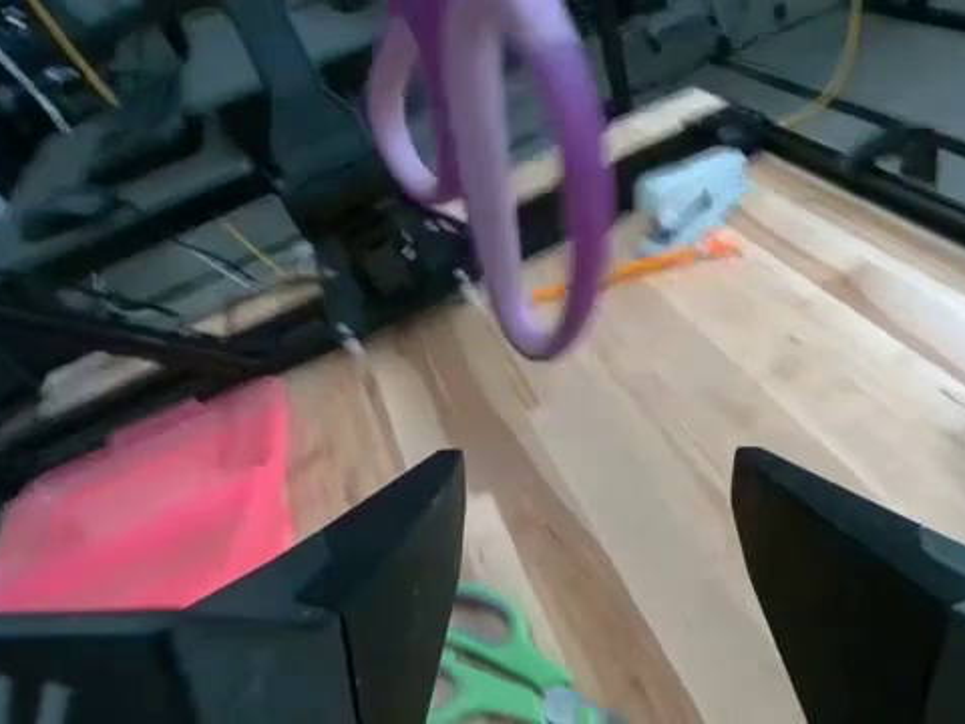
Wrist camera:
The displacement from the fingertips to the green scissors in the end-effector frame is 0.8 inches to the left, 7.6 inches down and 5.2 inches forward.
